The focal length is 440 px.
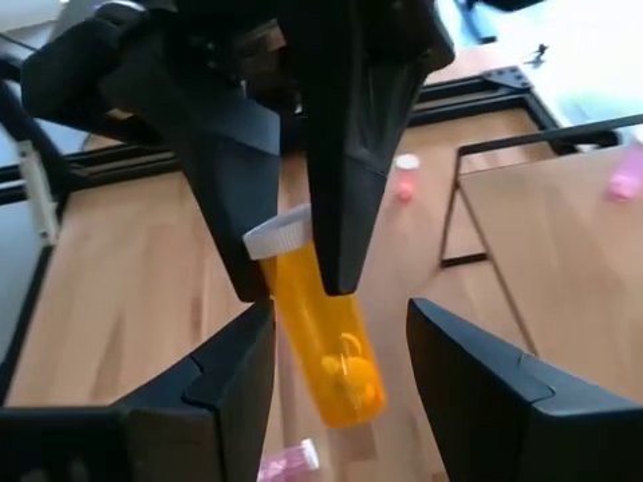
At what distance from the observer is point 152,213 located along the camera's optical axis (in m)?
0.632

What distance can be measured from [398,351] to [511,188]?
0.200 meters

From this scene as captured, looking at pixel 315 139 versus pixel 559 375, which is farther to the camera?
pixel 315 139

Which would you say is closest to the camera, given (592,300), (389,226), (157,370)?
(592,300)

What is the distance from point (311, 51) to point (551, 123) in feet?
2.022

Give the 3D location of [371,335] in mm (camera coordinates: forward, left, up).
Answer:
(481, -55, -104)

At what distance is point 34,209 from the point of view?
612 mm

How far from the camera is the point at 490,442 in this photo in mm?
70

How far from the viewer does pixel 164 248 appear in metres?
0.590

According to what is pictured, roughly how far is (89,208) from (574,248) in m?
0.638

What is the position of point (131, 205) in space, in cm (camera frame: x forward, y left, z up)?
(64.8, 28.7, 5.4)

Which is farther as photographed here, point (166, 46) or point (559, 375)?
point (166, 46)

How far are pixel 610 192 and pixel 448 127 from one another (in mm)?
327

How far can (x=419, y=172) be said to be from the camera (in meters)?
0.620

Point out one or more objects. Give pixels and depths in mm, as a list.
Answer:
- orange bottle (338,355): 126 mm

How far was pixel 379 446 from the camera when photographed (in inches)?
16.20

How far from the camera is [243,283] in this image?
13.5 cm

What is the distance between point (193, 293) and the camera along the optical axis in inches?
21.27
